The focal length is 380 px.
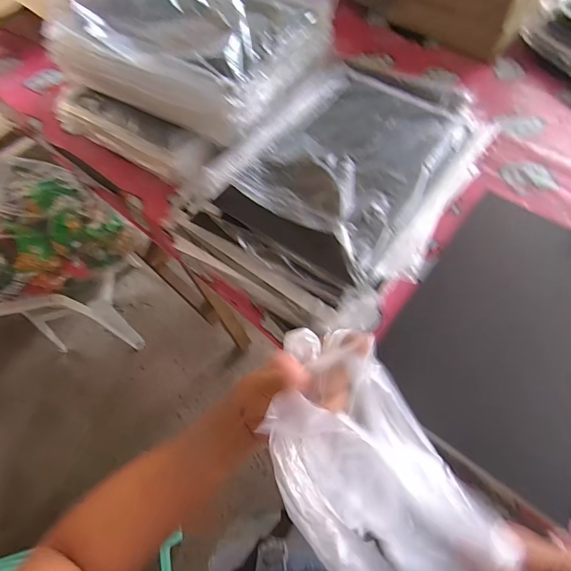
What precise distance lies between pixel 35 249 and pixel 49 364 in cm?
70.2

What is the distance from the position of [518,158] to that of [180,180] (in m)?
0.565

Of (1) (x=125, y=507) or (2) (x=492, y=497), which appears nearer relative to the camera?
(1) (x=125, y=507)

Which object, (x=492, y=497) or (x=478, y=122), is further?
(x=478, y=122)

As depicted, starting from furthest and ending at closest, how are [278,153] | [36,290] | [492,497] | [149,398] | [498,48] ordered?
[149,398]
[36,290]
[498,48]
[278,153]
[492,497]

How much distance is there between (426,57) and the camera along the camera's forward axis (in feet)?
2.688

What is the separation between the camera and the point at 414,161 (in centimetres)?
57.2

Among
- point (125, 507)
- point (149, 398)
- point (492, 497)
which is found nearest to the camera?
point (125, 507)

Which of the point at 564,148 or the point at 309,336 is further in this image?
the point at 564,148

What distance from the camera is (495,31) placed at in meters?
0.780

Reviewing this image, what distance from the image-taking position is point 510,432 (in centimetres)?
48.2

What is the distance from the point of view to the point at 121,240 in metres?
1.176

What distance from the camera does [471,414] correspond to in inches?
20.95

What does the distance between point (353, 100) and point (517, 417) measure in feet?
1.822

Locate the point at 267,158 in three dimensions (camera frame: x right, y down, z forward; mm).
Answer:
(-27, -194, 579)

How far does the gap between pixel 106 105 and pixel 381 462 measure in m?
0.677

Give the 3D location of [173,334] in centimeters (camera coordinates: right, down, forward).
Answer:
(-43.3, 18.9, 146.3)

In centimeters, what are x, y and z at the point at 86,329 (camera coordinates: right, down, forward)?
(-81.9, 17.9, 155.5)

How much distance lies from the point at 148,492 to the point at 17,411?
140.0 cm

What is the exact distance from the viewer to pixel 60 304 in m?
1.039

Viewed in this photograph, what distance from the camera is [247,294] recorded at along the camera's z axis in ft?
1.729

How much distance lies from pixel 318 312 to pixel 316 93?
40.5 centimetres

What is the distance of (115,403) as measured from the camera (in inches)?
55.09
